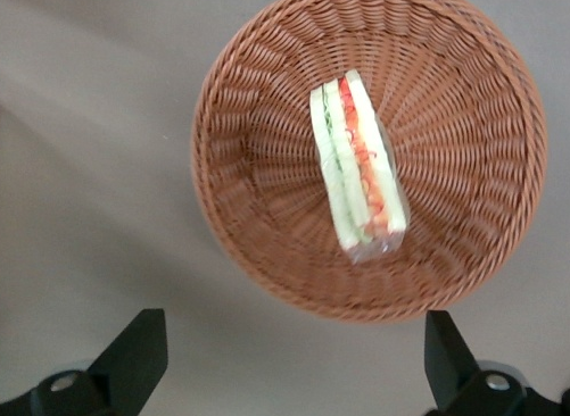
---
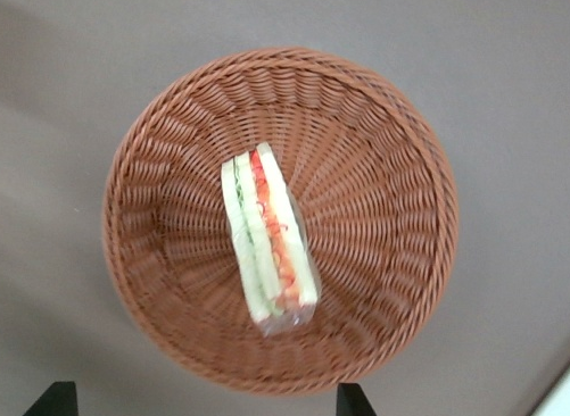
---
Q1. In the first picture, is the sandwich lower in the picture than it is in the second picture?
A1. no

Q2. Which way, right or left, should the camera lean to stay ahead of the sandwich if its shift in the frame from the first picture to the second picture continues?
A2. left

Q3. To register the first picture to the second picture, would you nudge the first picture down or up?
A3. down

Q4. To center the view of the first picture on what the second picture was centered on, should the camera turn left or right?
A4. right

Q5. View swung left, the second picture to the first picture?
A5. yes

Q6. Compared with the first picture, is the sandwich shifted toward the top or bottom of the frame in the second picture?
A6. bottom

